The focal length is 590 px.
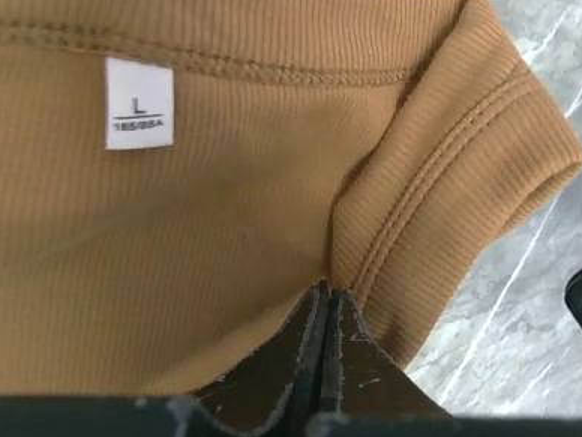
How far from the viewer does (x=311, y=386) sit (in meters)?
0.085

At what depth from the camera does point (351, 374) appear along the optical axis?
8.8 cm

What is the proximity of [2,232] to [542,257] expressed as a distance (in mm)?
200

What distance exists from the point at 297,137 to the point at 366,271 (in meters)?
0.038

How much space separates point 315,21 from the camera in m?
0.121

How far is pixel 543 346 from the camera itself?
0.889ft

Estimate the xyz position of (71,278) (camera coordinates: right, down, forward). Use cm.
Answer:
(-4.1, 1.1, 11.5)

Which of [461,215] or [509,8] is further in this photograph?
[509,8]

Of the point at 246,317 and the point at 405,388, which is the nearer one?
the point at 405,388

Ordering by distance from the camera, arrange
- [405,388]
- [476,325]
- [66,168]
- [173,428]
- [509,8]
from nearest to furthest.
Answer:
1. [173,428]
2. [405,388]
3. [66,168]
4. [509,8]
5. [476,325]

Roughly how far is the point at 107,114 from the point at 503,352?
206 mm

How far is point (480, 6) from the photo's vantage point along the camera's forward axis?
144 mm

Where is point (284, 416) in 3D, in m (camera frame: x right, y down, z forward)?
(-0.001, 0.024, 0.071)

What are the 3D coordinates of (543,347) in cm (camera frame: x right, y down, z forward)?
(12.3, 6.3, 27.2)

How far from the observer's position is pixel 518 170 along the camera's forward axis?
0.129 meters

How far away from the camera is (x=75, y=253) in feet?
0.371

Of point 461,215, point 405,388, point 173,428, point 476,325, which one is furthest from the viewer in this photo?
point 476,325

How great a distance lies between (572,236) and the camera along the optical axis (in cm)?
24.0

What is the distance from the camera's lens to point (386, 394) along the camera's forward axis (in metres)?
0.080

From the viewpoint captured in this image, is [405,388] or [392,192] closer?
[405,388]

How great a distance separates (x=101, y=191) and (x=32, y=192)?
11mm

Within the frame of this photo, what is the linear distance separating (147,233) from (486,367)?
0.592 feet
